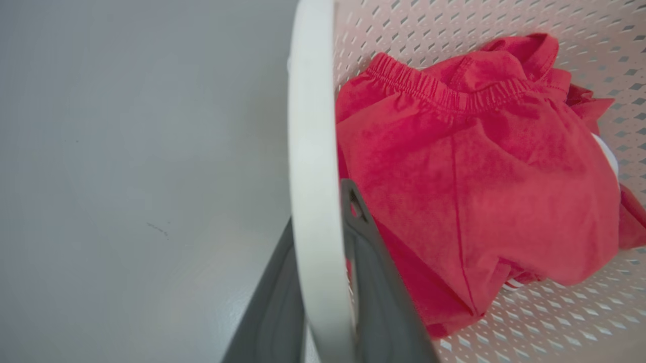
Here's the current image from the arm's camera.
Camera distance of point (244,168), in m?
0.189
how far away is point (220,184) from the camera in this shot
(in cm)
18.6
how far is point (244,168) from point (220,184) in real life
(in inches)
0.9
